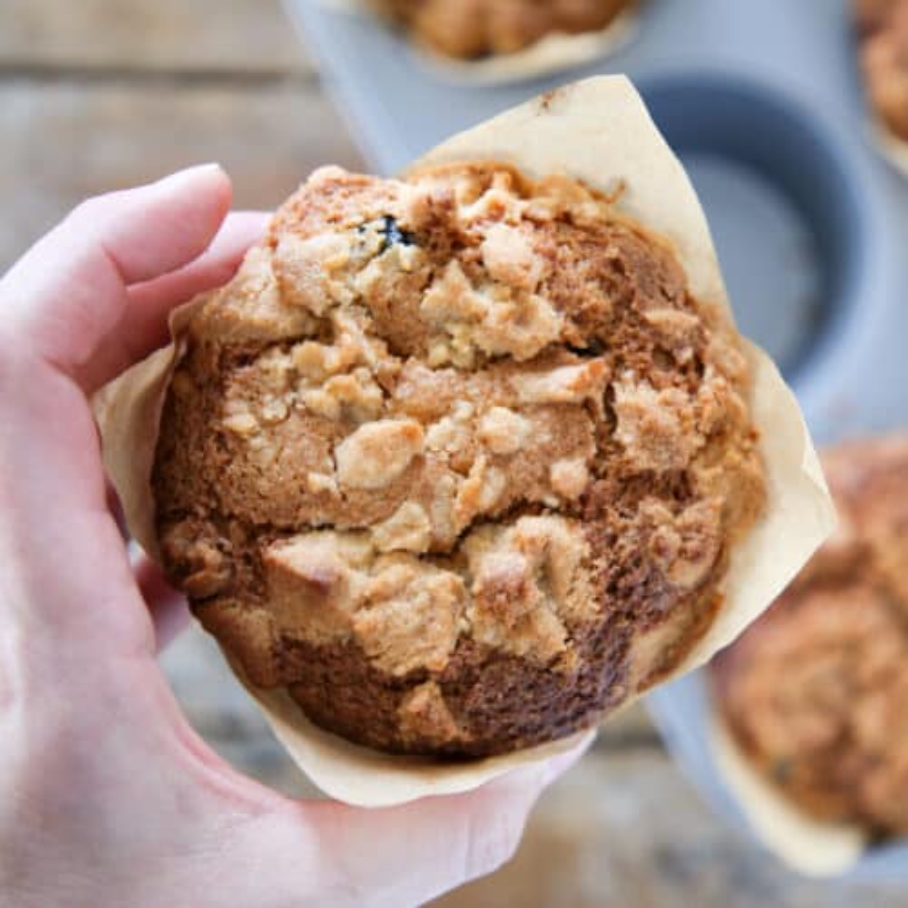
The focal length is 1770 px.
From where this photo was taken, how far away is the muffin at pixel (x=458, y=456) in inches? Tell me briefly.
Somewhere near 9.2 inches.

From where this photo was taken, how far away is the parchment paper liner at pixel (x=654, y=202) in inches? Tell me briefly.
Somewhere near 10.0 inches.

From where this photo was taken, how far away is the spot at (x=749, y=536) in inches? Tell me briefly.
Somewhere near 9.9 inches.

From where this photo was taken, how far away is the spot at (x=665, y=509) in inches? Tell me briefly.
Somewhere near 9.4 inches.

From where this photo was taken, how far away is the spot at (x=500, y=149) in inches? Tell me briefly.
Somewhere near 10.0 inches.

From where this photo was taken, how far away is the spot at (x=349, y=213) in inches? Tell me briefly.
Somewhere near 9.4 inches.

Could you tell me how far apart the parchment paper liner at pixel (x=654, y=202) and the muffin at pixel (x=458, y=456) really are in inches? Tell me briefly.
Estimated: 2.0 inches.

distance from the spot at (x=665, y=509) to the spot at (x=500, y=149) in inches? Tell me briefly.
2.3 inches or so.

